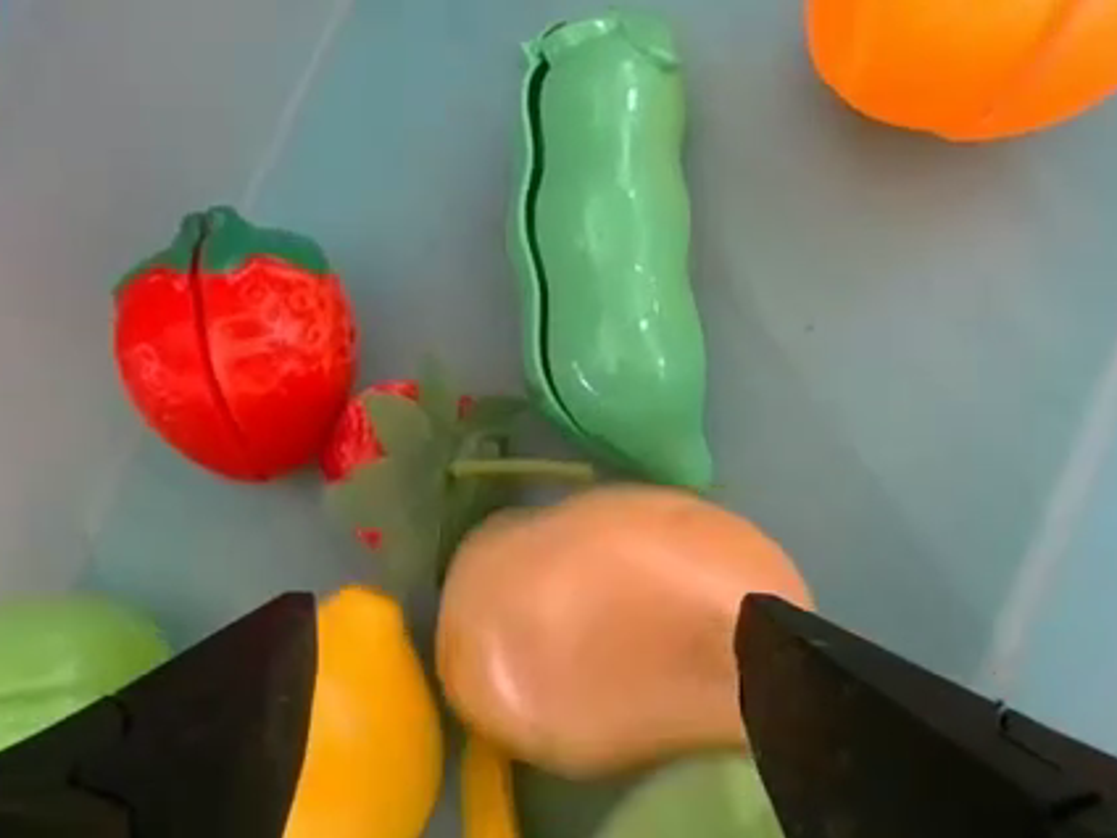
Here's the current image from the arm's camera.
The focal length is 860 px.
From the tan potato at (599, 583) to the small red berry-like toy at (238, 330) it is 71 millimeters.
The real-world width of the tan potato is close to 39 millimeters.
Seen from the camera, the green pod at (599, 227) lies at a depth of 139 millimeters.
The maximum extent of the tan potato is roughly 55 millimeters.
